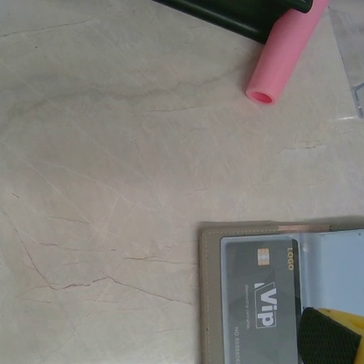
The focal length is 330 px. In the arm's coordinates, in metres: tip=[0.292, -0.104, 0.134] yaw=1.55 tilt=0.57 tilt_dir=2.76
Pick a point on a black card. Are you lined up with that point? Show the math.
Black card: pixel (264, 306)
Going straight down, the gripper lands at: (95, 271)
Gap right in the image ≈ 0.111 m
Gap up in the image ≈ -0.027 m
Image right, in the arm's axes = (cos(yaw), sin(yaw)) = (cos(1.55), sin(1.55)) = (0.021, 1.000)
Image up, in the arm's axes = (-sin(yaw), cos(yaw)) = (-1.000, 0.021)
Move = gap right × image right + gap up × image up = 0.111 × (0.021, 1.000) + (-0.027) × (-1.000, 0.021) = (0.029, 0.110) m
Target = tip + move = (0.292, -0.104) + (0.029, 0.110) = (0.321, 0.006) m
Distance to move = √(0.029² + 0.110²) = 0.114 m
Lined up (within 0.02 m)? 0.114 ≥ 0.02, so no
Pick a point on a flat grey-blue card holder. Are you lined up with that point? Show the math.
Flat grey-blue card holder: pixel (349, 276)
Going straight down, the gripper lands at: (95, 271)
Gap right in the image ≈ 0.173 m
Gap up in the image ≈ -0.008 m
Image right, in the arm's axes = (cos(yaw), sin(yaw)) = (cos(1.55), sin(1.55)) = (0.021, 1.000)
Image up, in the arm's axes = (-sin(yaw), cos(yaw)) = (-1.000, 0.021)
Move = gap right × image right + gap up × image up = 0.173 × (0.021, 1.000) + (-0.008) × (-1.000, 0.021) = (0.012, 0.173) m
Target = tip + move = (0.292, -0.104) + (0.012, 0.173) = (0.304, 0.069) m
Distance to move = √(0.012² + 0.173²) = 0.173 m
Lined up (within 0.02 m)? 0.173 ≥ 0.02, so no
